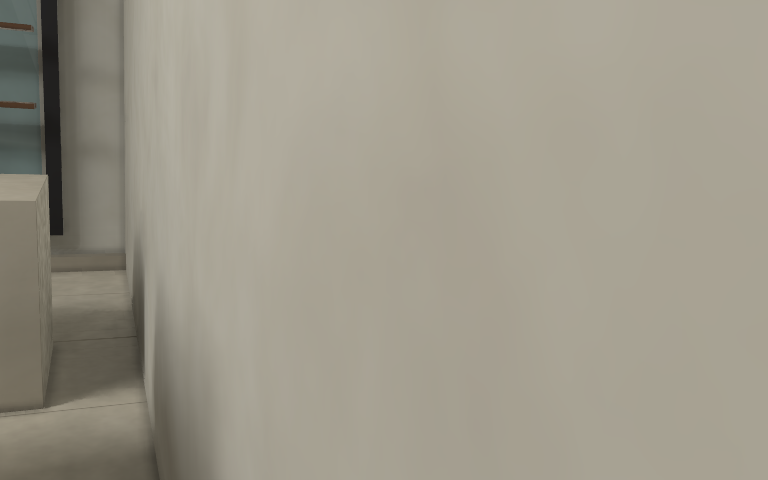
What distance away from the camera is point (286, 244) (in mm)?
539

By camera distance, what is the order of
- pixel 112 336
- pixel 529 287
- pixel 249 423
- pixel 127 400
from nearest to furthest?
pixel 529 287 < pixel 249 423 < pixel 127 400 < pixel 112 336

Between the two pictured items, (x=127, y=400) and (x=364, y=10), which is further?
(x=127, y=400)

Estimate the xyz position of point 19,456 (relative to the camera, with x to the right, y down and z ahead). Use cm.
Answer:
(-97.9, 58.2, 180.2)

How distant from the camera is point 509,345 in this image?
0.248 metres

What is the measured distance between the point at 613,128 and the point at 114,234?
12.307 feet

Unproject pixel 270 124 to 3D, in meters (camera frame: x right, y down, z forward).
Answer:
(-0.099, -0.100, 0.582)

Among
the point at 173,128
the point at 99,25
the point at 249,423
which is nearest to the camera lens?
the point at 249,423

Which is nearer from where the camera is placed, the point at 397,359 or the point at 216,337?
the point at 397,359

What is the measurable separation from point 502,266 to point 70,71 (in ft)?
11.870

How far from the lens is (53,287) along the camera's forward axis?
3.231 meters

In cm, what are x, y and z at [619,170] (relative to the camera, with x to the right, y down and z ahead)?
(6.8, -2.0, 19.5)

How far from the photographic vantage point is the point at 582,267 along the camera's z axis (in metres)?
0.210

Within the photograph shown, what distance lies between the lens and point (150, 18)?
1799mm

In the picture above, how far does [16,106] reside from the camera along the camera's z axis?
10.075ft

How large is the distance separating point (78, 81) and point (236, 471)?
316.4 centimetres

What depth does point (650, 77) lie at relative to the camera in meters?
0.183

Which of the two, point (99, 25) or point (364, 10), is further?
point (99, 25)

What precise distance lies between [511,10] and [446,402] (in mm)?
164

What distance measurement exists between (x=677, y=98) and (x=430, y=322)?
16.2 centimetres

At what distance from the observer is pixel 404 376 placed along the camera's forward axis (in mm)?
334

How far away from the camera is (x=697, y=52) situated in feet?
0.554

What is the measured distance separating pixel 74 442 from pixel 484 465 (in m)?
1.925
